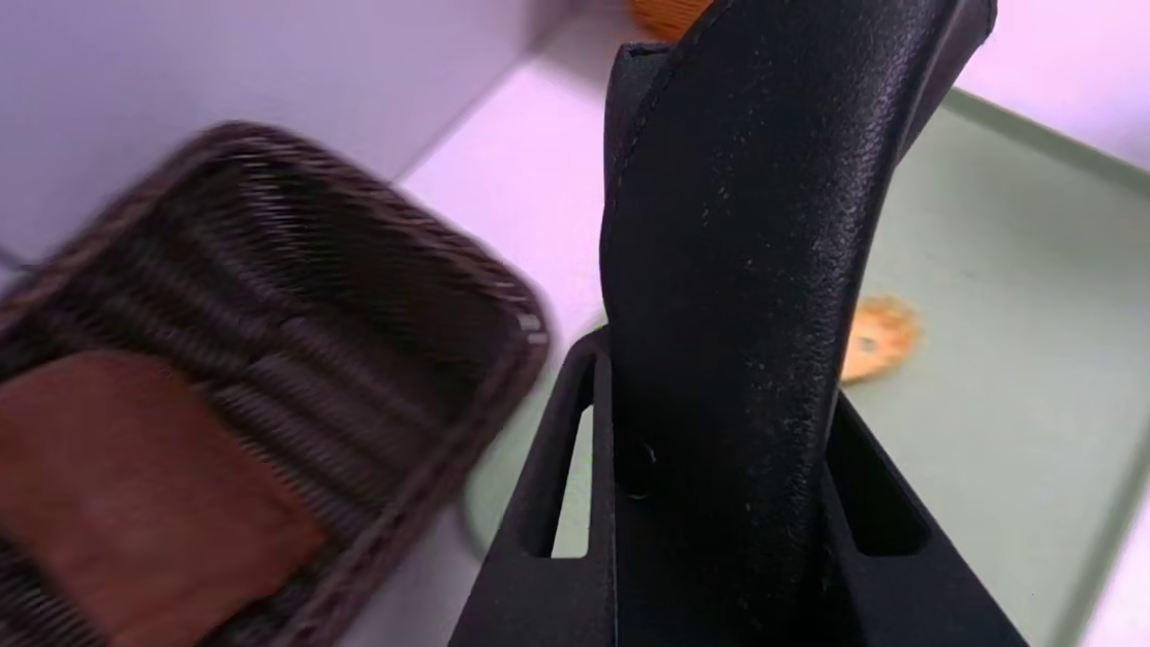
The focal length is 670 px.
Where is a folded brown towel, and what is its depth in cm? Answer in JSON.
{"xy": [140, 495], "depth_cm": 25.3}
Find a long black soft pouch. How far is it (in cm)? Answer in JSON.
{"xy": [749, 258], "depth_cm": 8.0}
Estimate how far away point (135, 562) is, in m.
0.248
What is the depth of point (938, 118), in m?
0.415
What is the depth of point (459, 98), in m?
0.420
